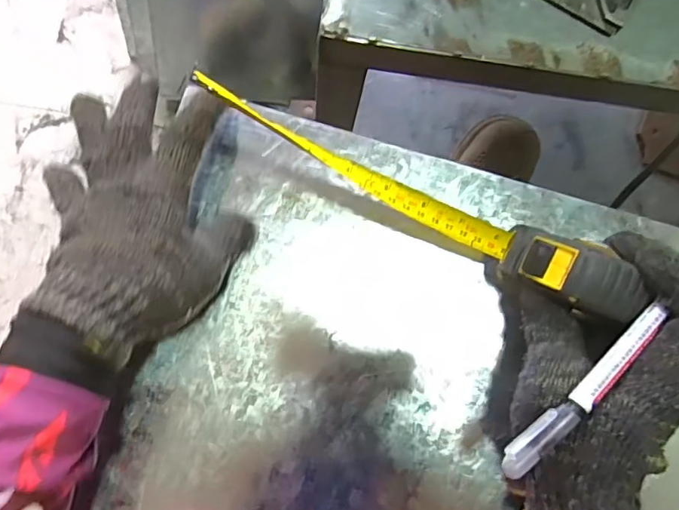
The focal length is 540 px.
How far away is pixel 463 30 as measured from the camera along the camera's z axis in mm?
382

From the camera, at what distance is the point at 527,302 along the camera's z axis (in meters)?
0.31

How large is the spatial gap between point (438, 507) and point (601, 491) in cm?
10.2

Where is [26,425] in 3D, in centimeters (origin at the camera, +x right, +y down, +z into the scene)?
(-14.5, 7.9, 24.6)

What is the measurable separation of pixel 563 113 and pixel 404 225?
537 mm

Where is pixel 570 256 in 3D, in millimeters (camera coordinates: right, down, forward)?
(122, 1, 283)

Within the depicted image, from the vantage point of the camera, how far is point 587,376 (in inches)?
10.71

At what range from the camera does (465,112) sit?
0.79m

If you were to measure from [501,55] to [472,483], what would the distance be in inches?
11.44

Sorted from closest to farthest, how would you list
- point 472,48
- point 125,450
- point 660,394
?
point 660,394 < point 125,450 < point 472,48

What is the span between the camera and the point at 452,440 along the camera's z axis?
0.34 m

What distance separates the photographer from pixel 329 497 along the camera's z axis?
0.34m

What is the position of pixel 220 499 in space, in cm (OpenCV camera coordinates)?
(-7.6, 15.5, 33.8)

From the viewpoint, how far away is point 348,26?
37.6 centimetres

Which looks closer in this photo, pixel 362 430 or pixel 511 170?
pixel 362 430

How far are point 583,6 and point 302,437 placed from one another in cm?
35.5

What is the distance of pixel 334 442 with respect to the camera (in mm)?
342

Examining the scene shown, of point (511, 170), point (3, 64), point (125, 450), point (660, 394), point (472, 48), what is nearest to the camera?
point (660, 394)

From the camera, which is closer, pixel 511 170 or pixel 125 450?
pixel 125 450

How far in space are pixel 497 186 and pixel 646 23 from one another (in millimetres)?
165

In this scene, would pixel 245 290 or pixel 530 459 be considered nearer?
pixel 530 459

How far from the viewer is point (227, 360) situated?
35.2cm

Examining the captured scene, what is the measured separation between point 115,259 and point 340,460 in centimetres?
18.4
